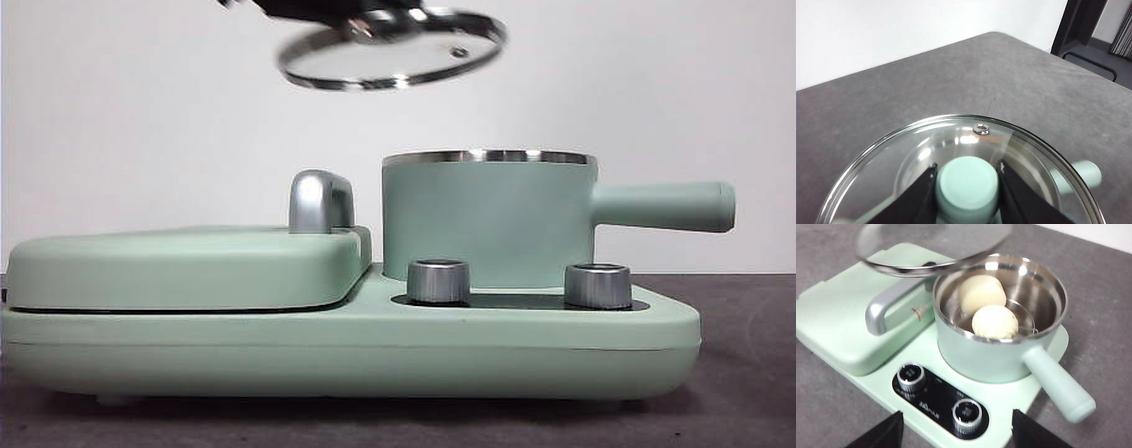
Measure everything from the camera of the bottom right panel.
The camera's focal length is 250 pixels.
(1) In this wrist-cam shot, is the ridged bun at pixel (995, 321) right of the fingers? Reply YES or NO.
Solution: YES
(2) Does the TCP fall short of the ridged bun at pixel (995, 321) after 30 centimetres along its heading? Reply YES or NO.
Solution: NO
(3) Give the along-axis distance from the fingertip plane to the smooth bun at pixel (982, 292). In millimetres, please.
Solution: 232 millimetres
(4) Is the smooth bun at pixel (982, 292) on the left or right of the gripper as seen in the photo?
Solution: right
